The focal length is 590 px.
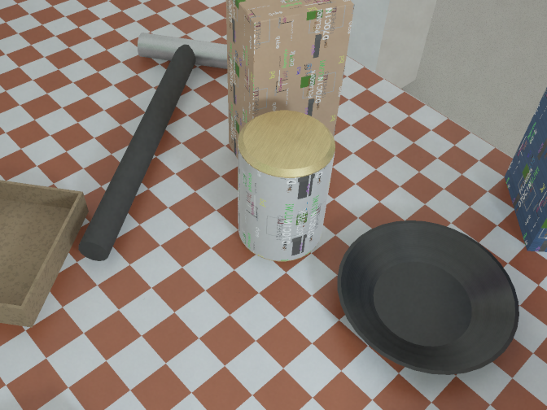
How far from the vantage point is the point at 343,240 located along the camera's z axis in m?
0.522

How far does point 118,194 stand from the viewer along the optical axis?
0.514 metres

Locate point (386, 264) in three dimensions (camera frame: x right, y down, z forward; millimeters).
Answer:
(96, 51, 499)

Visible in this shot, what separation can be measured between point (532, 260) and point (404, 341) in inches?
6.08

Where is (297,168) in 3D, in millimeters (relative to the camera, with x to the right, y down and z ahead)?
(17, -26, 423)

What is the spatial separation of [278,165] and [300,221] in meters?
0.060

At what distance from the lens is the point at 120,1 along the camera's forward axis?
0.770m

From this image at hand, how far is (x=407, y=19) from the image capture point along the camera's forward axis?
1712 mm

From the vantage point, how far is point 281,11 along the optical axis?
0.447m

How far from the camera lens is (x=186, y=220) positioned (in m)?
0.530

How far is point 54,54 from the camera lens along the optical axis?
686 mm

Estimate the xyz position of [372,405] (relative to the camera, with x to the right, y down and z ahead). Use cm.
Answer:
(7.1, 14.4, 42.2)

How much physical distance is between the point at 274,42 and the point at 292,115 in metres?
0.058

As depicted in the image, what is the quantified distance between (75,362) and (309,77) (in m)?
0.289

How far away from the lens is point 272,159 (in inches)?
16.88

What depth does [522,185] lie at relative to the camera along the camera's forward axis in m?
0.538
